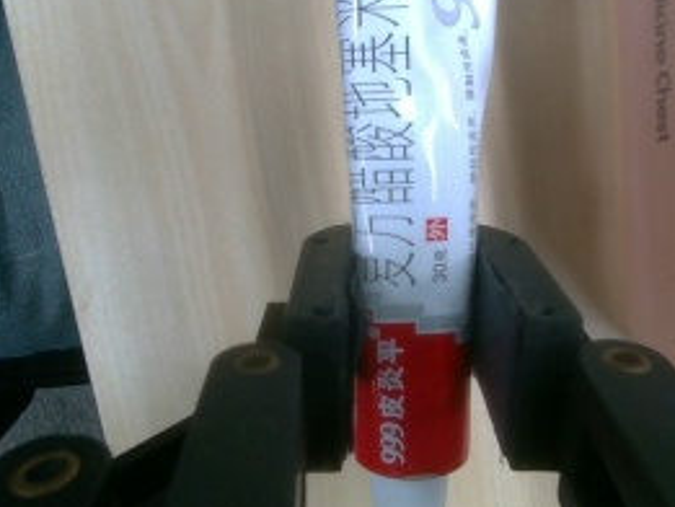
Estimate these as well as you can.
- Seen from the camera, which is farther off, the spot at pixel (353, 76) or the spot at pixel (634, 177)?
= spot at pixel (634, 177)
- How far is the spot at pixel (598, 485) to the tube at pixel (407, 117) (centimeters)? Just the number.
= 4.9
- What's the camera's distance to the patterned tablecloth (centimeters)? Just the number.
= not in frame
